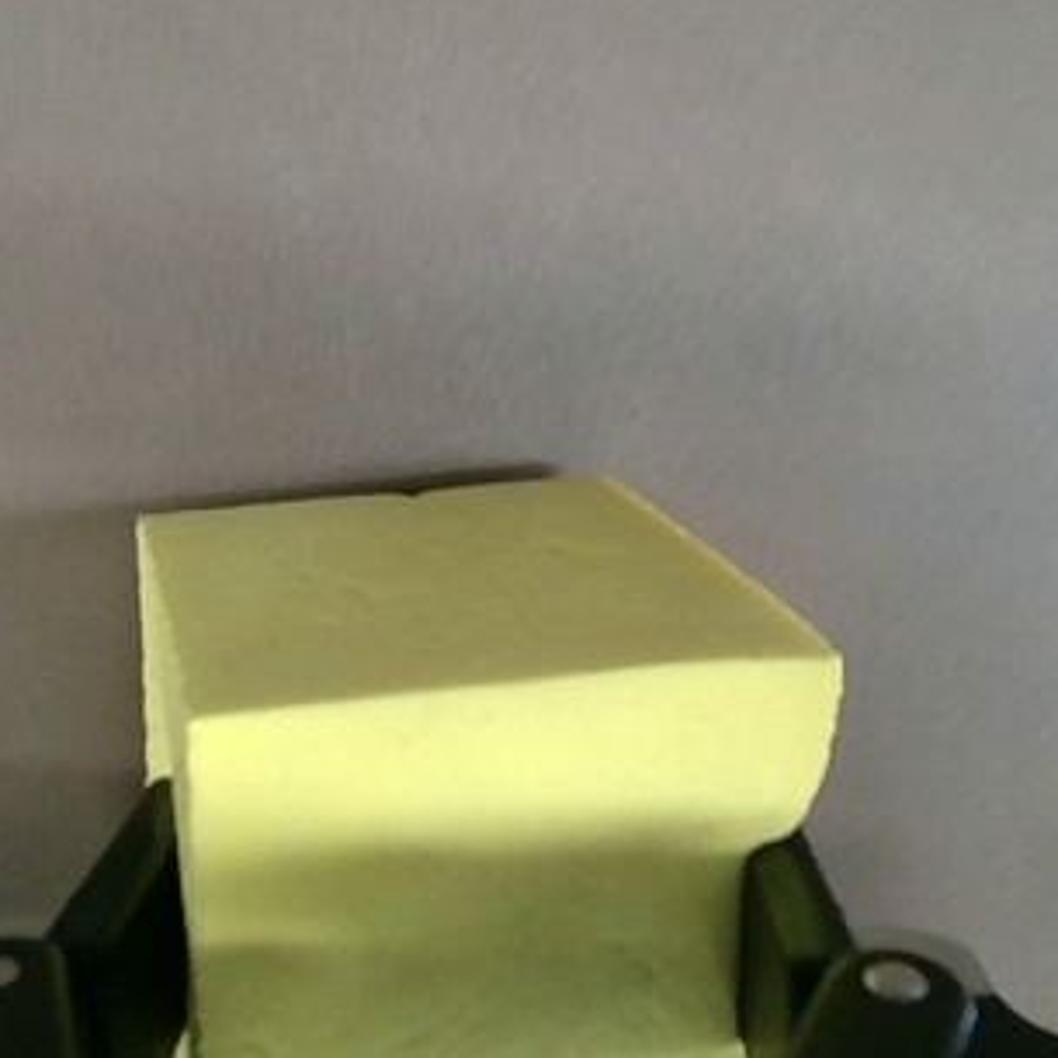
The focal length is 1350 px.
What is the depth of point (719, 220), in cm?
19.2
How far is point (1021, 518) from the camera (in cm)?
22.5
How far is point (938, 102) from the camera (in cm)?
20.3
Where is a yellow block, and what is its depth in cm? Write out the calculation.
Location: (483, 737)
Edges: (183, 862), (789, 831)
Size in the image = √((789 − 183)² + (862 − 831)²) = 607 px
Real size ≈ 5.8 cm
Distance from the camera = focal length × real size ÷ size in the image = 1350 × 5.8 ÷ 607 = 12.9 cm
